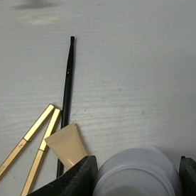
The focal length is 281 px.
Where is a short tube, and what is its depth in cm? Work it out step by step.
Position in the image: (65, 143)
Edges: (56, 154), (81, 137)
Size in pixels = sqrt((81 - 56)^2 + (154 - 137)^2) = 30 px
True size ≈ 2.6 cm
Depth = focal length * true size / size in pixels = 281 * 2.6 / 30 = 24.4 cm
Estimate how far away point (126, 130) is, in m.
0.251
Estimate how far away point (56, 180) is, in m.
0.107
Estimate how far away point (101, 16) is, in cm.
25.9
